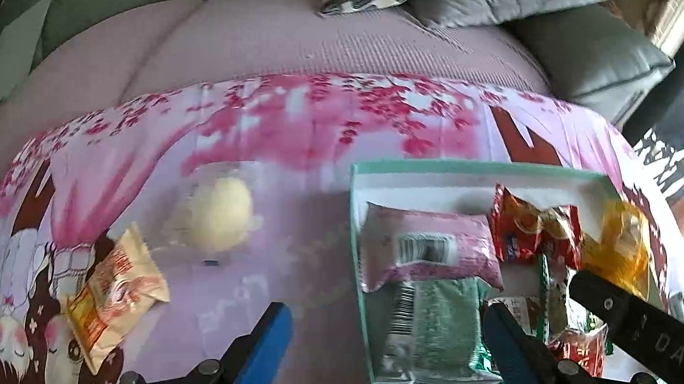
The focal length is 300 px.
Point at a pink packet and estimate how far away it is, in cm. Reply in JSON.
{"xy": [401, 243], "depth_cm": 17.9}
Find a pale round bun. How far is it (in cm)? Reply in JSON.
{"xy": [220, 206], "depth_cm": 17.0}
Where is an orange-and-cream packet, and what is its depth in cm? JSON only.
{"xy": [133, 274], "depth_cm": 14.7}
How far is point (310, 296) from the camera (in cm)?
19.2
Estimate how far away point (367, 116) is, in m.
0.280
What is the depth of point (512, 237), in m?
0.211
